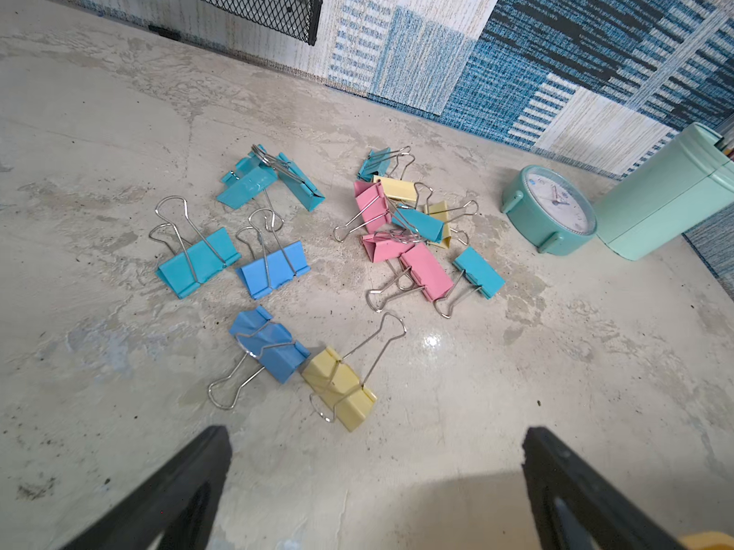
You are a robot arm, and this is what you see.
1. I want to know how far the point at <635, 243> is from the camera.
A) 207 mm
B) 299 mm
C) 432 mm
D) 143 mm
C) 432 mm
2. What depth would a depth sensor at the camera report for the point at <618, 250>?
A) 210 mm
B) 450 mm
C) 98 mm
B) 450 mm
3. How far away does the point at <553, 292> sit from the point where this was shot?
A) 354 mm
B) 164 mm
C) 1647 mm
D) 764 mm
A) 354 mm
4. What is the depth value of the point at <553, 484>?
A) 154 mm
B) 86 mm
B) 86 mm
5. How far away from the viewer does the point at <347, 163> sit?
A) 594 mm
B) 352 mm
B) 352 mm
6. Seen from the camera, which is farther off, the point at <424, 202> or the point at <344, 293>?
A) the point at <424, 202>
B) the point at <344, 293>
A) the point at <424, 202>
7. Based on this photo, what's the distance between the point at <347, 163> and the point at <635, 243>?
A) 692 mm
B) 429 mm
B) 429 mm
